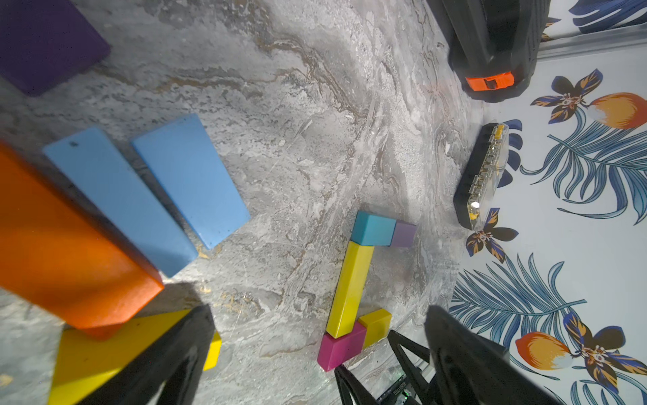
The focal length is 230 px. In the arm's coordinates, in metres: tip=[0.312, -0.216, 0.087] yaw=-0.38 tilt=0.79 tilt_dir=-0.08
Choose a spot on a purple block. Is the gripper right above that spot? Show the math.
Purple block: at (50, 43)
Going straight down, the gripper lands at: (238, 251)
Offset right in the picture ≈ -0.061 m
Offset up in the picture ≈ 0.098 m
Picture right, in the arm's axes = (cos(yaw), sin(yaw)) = (cos(-0.38), sin(-0.38)) = (0.929, -0.371)
Picture up, in the arm's axes = (-sin(yaw), cos(yaw)) = (0.371, 0.929)
Move = offset right × picture right + offset up × picture up = -0.061 × (0.929, -0.371) + 0.098 × (0.371, 0.929) = (-0.020, 0.114) m
New position = tip + move = (0.312, -0.216) + (-0.020, 0.114) = (0.292, -0.102) m
Length of the move = √((-0.020)² + 0.114²) = 0.116 m
Lined up (within 0.02 m)? 0.116 ≥ 0.02, so no
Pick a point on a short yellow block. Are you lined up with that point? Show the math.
Short yellow block: at (376, 321)
Going straight down, the gripper lands at: (238, 251)
Offset right in the picture ≈ 0.155 m
Offset up in the picture ≈ -0.140 m
Picture right, in the arm's axes = (cos(yaw), sin(yaw)) = (cos(-0.38), sin(-0.38)) = (0.929, -0.371)
Picture up, in the arm's axes = (-sin(yaw), cos(yaw)) = (0.371, 0.929)
Move = offset right × picture right + offset up × picture up = 0.155 × (0.929, -0.371) + (-0.140) × (0.371, 0.929) = (0.092, -0.188) m
New position = tip + move = (0.312, -0.216) + (0.092, -0.188) = (0.404, -0.404) m
Length of the move = √(0.092² + (-0.188)²) = 0.209 m
Lined up (within 0.02 m)? 0.209 ≥ 0.02, so no
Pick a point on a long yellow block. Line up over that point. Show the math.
Long yellow block: at (351, 281)
Going straight down, the gripper lands at: (238, 251)
Offset right in the picture ≈ 0.102 m
Offset up in the picture ≈ -0.063 m
Picture right, in the arm's axes = (cos(yaw), sin(yaw)) = (cos(-0.38), sin(-0.38)) = (0.929, -0.371)
Picture up, in the arm's axes = (-sin(yaw), cos(yaw)) = (0.371, 0.929)
Move = offset right × picture right + offset up × picture up = 0.102 × (0.929, -0.371) + (-0.063) × (0.371, 0.929) = (0.071, -0.096) m
New position = tip + move = (0.312, -0.216) + (0.071, -0.096) = (0.383, -0.312) m
Length of the move = √(0.071² + (-0.096)²) = 0.119 m
Lined up before the move (within 0.02 m)? 0.119 ≥ 0.02, so no
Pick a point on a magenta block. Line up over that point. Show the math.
Magenta block: at (338, 350)
Going straight down, the gripper lands at: (238, 251)
Offset right in the picture ≈ 0.085 m
Offset up in the picture ≈ -0.130 m
Picture right, in the arm's axes = (cos(yaw), sin(yaw)) = (cos(-0.38), sin(-0.38)) = (0.929, -0.371)
Picture up, in the arm's axes = (-sin(yaw), cos(yaw)) = (0.371, 0.929)
Move = offset right × picture right + offset up × picture up = 0.085 × (0.929, -0.371) + (-0.130) × (0.371, 0.929) = (0.031, -0.152) m
New position = tip + move = (0.312, -0.216) + (0.031, -0.152) = (0.343, -0.368) m
Length of the move = √(0.031² + (-0.152)²) = 0.155 m
Lined up before the move (within 0.02 m)? 0.155 ≥ 0.02, so no
